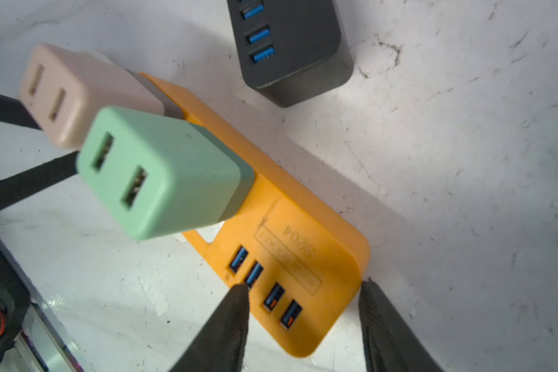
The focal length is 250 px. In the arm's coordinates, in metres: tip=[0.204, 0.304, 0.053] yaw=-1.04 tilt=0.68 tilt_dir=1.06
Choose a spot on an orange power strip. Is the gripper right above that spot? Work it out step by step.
Orange power strip: pixel (288, 215)
Spot straight below the gripper: (303, 288)
Offset right in the picture ≈ -0.006 m
Offset up in the picture ≈ 0.028 m
Picture right, in the arm's axes = (cos(yaw), sin(yaw)) = (cos(-1.04), sin(-1.04)) = (0.506, -0.862)
Picture up, in the arm's axes = (-sin(yaw), cos(yaw)) = (0.862, 0.506)
Move = offset right * picture right + offset up * picture up = -0.006 * (0.506, -0.862) + 0.028 * (0.862, 0.506) = (0.021, 0.019) m
Target = tip + move = (0.204, 0.304) + (0.021, 0.019) = (0.225, 0.323) m
Distance to move = sqrt(0.021^2 + 0.019^2) = 0.028 m
Lined up (within 0.02 m)? 0.028 >= 0.02, so no
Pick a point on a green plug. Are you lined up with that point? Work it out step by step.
Green plug: pixel (166, 170)
Spot straight below the gripper: (303, 288)
Offset right in the picture ≈ -0.023 m
Offset up in the picture ≈ 0.044 m
Picture right, in the arm's axes = (cos(yaw), sin(yaw)) = (cos(-1.04), sin(-1.04)) = (0.506, -0.862)
Picture up, in the arm's axes = (-sin(yaw), cos(yaw)) = (0.862, 0.506)
Move = offset right * picture right + offset up * picture up = -0.023 * (0.506, -0.862) + 0.044 * (0.862, 0.506) = (0.026, 0.042) m
Target = tip + move = (0.204, 0.304) + (0.026, 0.042) = (0.230, 0.346) m
Distance to move = sqrt(0.026^2 + 0.042^2) = 0.049 m
Lined up (within 0.02 m)? 0.049 >= 0.02, so no
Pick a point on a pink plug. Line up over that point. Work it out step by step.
Pink plug: pixel (79, 90)
Spot straight below the gripper: (303, 288)
Offset right in the picture ≈ -0.064 m
Offset up in the picture ≈ 0.070 m
Picture right, in the arm's axes = (cos(yaw), sin(yaw)) = (cos(-1.04), sin(-1.04)) = (0.506, -0.862)
Picture up, in the arm's axes = (-sin(yaw), cos(yaw)) = (0.862, 0.506)
Move = offset right * picture right + offset up * picture up = -0.064 * (0.506, -0.862) + 0.070 * (0.862, 0.506) = (0.028, 0.091) m
Target = tip + move = (0.204, 0.304) + (0.028, 0.091) = (0.232, 0.395) m
Distance to move = sqrt(0.028^2 + 0.091^2) = 0.095 m
Lined up before the move (within 0.02 m)? 0.095 >= 0.02, so no
